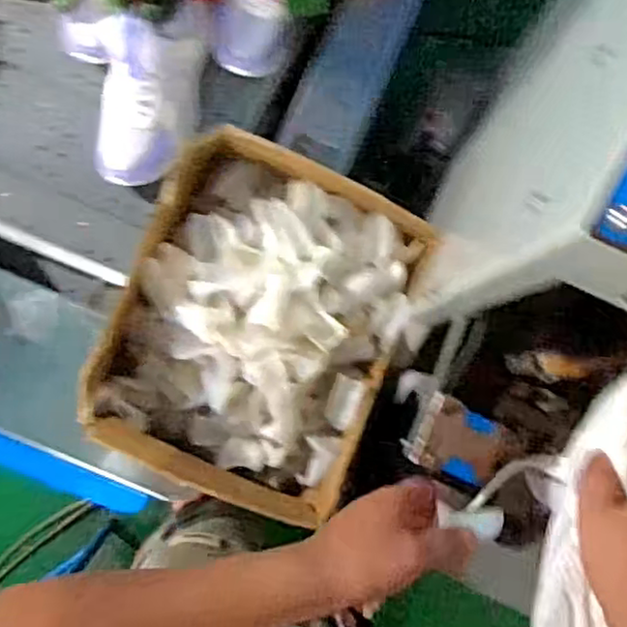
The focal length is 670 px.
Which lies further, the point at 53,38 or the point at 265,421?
the point at 53,38

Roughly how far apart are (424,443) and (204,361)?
0.229 metres

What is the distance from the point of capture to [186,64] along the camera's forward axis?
756mm

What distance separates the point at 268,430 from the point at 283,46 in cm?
43.3

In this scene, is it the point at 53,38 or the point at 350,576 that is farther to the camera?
the point at 53,38

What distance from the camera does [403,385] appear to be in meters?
0.666

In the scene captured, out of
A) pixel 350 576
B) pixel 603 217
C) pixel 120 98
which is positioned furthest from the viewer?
pixel 120 98

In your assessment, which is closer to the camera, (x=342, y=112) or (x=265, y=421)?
(x=265, y=421)

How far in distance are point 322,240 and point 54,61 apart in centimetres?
43.1

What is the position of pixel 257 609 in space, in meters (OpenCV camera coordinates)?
(-0.037, 0.194, 0.439)

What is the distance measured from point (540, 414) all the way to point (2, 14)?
2.495ft

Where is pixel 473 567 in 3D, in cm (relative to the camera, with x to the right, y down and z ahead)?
(20.1, 31.9, 84.0)

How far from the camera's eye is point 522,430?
71.3 cm

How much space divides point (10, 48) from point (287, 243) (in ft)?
1.516

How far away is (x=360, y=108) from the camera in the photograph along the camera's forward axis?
0.801 meters

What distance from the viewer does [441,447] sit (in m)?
0.523

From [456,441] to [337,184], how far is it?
0.946 feet

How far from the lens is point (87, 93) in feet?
2.773

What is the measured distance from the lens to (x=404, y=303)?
656mm

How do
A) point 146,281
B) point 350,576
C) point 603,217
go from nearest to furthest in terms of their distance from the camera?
point 603,217, point 350,576, point 146,281

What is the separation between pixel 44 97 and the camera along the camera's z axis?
847 millimetres

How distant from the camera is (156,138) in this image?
2.481 ft

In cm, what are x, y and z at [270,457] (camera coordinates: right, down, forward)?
(-4.3, 14.2, 66.2)
